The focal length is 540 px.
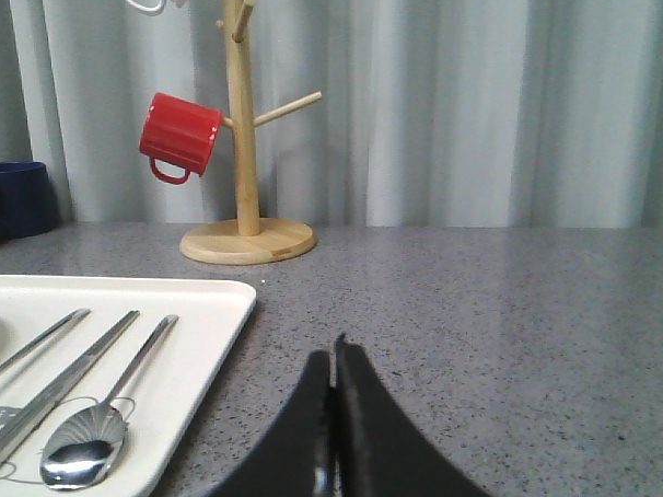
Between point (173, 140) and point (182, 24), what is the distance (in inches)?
7.01

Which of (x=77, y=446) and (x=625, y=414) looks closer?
(x=77, y=446)

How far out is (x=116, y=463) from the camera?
26.8 centimetres

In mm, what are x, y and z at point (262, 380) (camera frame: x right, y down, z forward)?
(-44, 83, 340)

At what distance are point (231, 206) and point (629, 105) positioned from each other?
1.602ft

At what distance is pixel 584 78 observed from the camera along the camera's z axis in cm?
61.6

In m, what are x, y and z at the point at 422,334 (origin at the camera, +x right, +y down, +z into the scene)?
(0.067, 0.063, 0.398)

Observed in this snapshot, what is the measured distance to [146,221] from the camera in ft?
2.352

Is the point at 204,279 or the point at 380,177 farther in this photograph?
the point at 380,177

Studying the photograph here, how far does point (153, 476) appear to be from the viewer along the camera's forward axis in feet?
0.789

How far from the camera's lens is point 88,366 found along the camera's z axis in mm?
351

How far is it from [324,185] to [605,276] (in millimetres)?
335

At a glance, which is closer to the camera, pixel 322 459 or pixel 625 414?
pixel 322 459

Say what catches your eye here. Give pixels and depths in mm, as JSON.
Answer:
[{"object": "spoon", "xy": [91, 443], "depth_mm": 270}, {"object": "tray", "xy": [187, 351], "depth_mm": 371}]

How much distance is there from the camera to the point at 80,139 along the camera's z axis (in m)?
0.678

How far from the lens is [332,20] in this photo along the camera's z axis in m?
0.626

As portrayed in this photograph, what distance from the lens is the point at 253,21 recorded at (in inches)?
24.53

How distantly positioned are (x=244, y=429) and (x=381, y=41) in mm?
470
